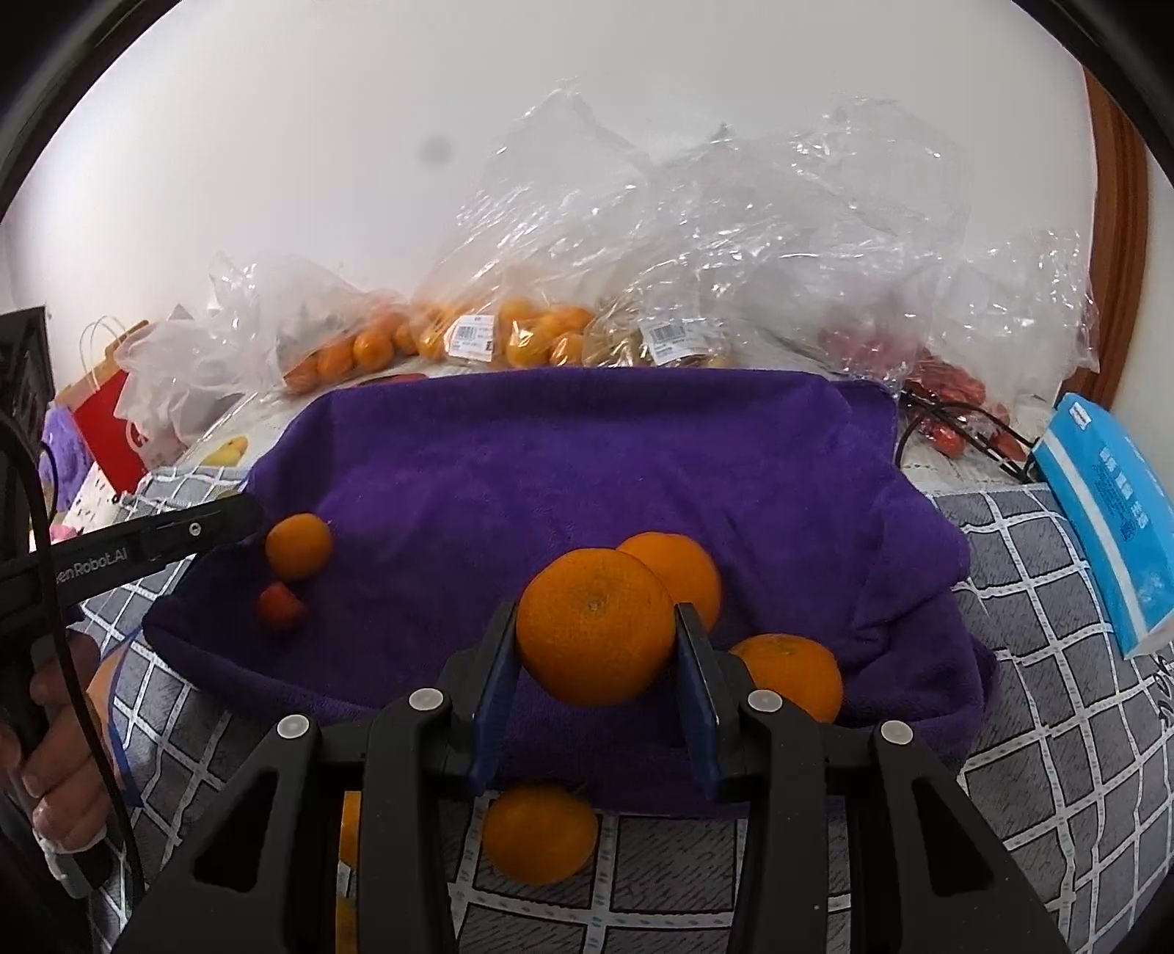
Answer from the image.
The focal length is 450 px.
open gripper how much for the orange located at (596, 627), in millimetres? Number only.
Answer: 37
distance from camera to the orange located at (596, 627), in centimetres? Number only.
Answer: 9.6
